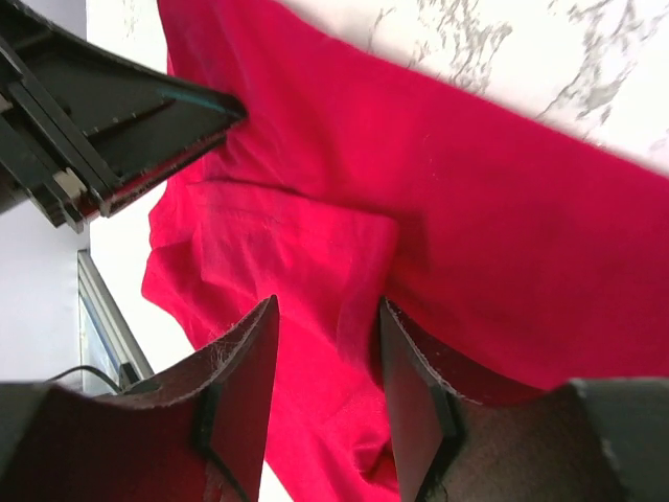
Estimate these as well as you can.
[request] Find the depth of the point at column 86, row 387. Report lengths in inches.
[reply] 27.2 in
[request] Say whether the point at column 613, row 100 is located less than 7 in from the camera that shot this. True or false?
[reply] true
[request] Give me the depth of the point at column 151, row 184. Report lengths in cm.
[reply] 21.8 cm
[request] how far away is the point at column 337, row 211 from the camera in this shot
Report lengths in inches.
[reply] 6.5 in
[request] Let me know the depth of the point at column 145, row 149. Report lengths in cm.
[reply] 17.9 cm
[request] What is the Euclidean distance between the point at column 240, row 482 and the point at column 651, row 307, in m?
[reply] 0.105 m
